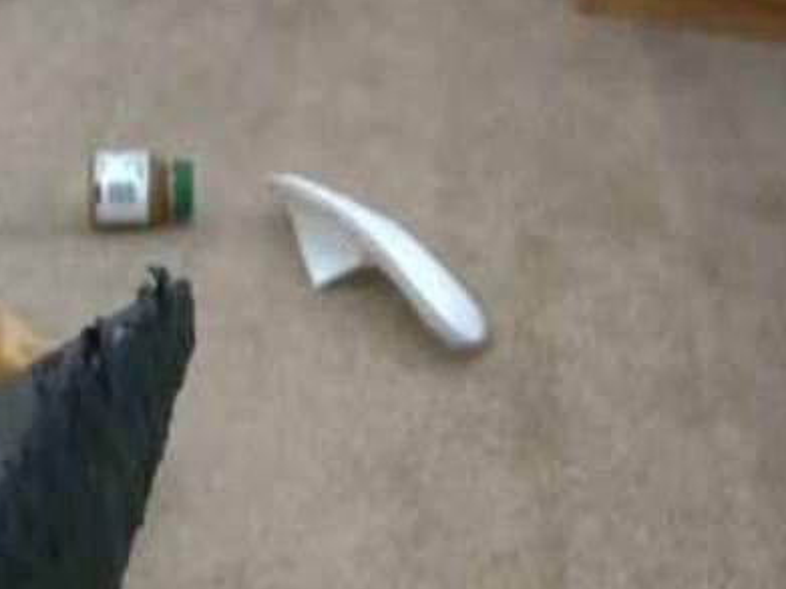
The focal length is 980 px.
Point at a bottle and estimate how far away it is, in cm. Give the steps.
Pixel: (135, 187)
Edge pixels: (89, 188), (193, 188)
Span in the image = 193 - 89 = 104 px
Physical span ≈ 9.2 cm
Distance = focal length · physical span / span in the image = 980 · 9.2 / 104 = 86.7 cm
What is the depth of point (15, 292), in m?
0.837
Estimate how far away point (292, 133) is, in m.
1.115
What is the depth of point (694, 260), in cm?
103.9
